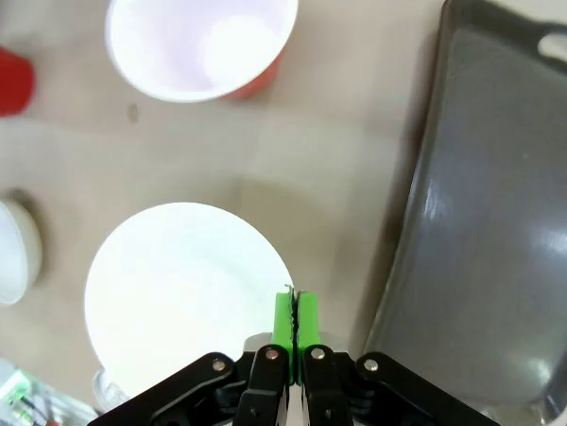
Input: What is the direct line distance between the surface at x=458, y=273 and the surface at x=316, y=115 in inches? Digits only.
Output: 6.9
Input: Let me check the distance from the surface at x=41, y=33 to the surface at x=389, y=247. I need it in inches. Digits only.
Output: 15.7
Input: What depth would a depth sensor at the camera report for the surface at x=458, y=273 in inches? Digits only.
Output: 10.3
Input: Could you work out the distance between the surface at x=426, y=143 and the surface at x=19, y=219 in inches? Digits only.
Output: 14.6
